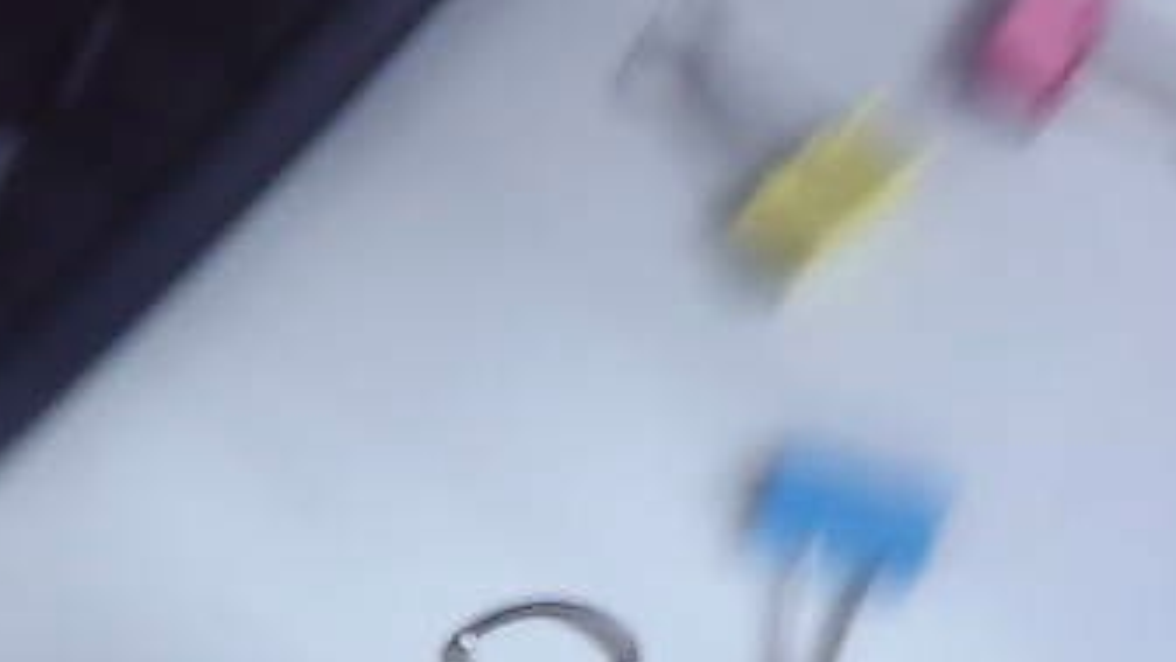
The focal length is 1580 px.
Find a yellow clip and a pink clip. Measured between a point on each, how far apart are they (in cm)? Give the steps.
Yellow clip: at (852, 169), depth ≈ 24.4 cm
Pink clip: at (1048, 29), depth ≈ 24.6 cm
Difference across the image ≈ 3.7 cm
Depth difference = 24.6 - 24.4 = 0.2 cm
Total distance = √(difference across the image² + depth difference²) = √(3.7² + 0.2²) = 3.7 cm
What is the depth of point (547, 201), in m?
0.24
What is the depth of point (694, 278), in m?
0.24
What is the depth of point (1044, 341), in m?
0.24
